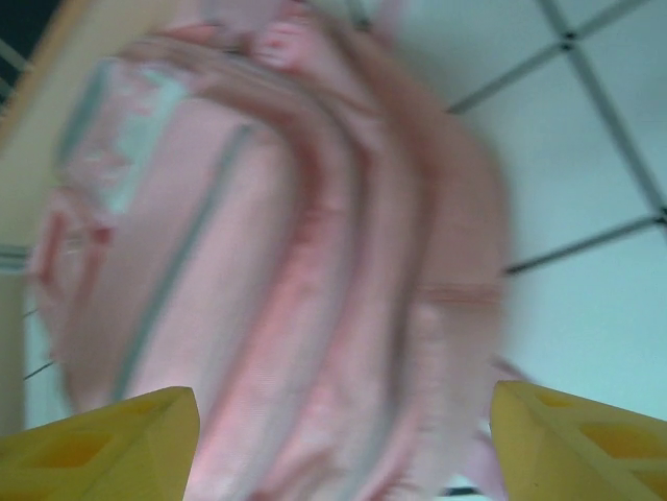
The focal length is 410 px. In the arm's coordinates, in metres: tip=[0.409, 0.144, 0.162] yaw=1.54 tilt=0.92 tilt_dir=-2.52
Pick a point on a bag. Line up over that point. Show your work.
Bag: pixel (274, 229)
Going straight down, the gripper lands at: (524, 370)
Gap right in the image ≈ -0.076 m
Gap up in the image ≈ 0.067 m
Image right, in the arm's axes = (cos(yaw), sin(yaw)) = (cos(1.54), sin(1.54)) = (0.031, 1.000)
Image up, in the arm's axes = (-sin(yaw), cos(yaw)) = (-1.000, 0.031)
Move = gap right * image right + gap up * image up = -0.076 * (0.031, 1.000) + 0.067 * (-1.000, 0.031) = (-0.069, -0.074) m
New position = tip + move = (0.409, 0.144) + (-0.069, -0.074) = (0.340, 0.070) m
Length of the move = sqrt((-0.069)^2 + (-0.074)^2) = 0.101 m
Lined up already (within 0.02 m)? 0.101 >= 0.02, so no
